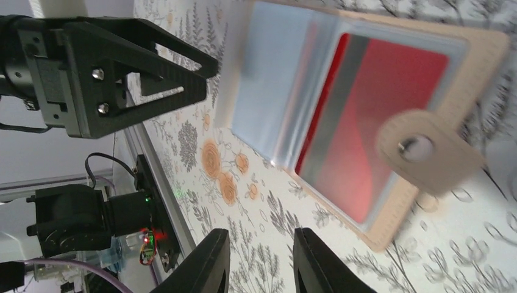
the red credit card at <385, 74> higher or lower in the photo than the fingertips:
higher
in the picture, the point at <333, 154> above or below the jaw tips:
above
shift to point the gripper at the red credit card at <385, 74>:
5.4 cm to the right, 5.1 cm up
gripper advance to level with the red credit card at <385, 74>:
5.3 cm
